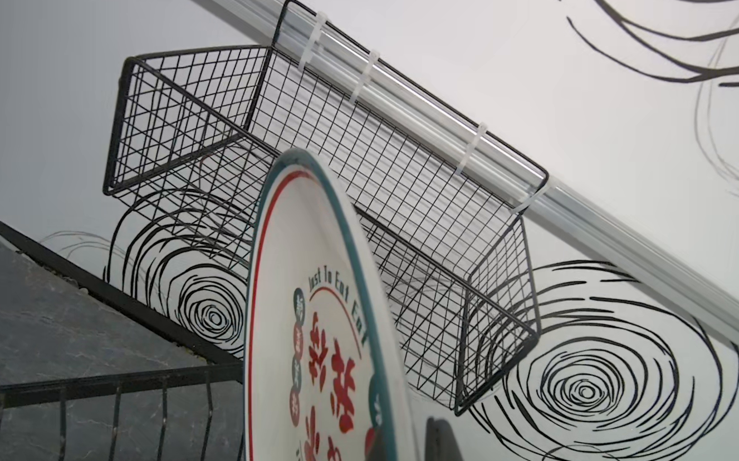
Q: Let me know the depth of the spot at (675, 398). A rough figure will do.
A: roughly 0.40 m
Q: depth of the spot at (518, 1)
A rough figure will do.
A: roughly 0.29 m
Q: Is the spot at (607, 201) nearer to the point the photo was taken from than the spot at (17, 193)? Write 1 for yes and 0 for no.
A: 1
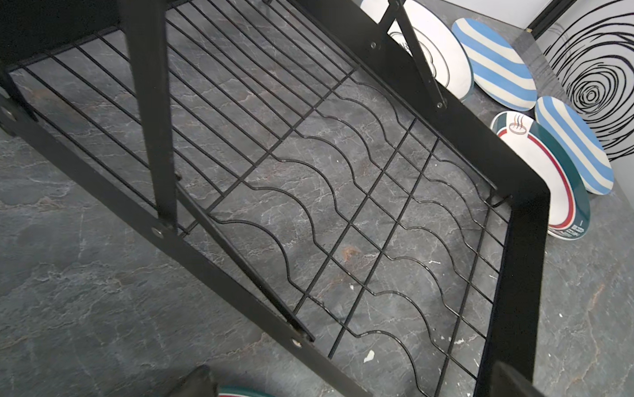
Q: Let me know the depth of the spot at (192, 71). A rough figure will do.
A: roughly 0.28 m
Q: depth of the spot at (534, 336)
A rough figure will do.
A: roughly 0.21 m
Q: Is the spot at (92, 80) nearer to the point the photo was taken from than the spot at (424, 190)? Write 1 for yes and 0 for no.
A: 1
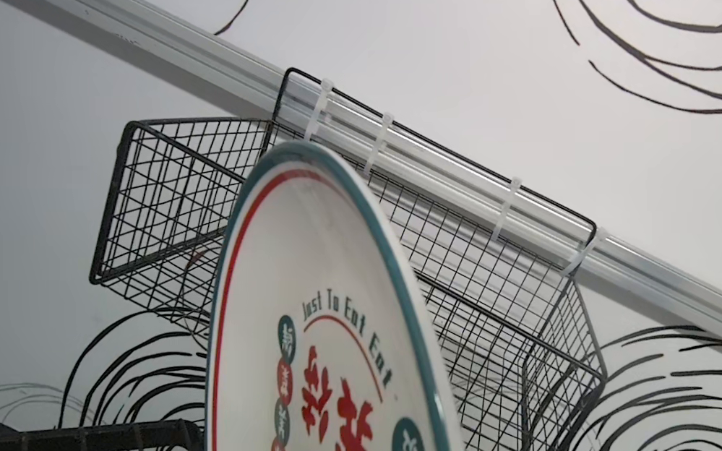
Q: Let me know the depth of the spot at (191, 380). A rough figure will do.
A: roughly 0.53 m
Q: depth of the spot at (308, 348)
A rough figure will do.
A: roughly 0.16 m
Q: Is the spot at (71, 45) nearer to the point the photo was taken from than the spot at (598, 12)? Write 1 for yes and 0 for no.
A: 0
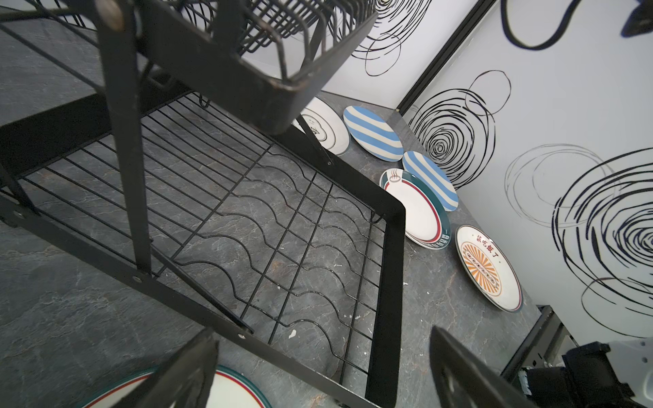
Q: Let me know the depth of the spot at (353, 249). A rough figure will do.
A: roughly 0.37 m
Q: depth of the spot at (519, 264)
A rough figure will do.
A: roughly 0.62 m
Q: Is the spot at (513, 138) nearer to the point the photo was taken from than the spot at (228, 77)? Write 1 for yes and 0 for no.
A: 0
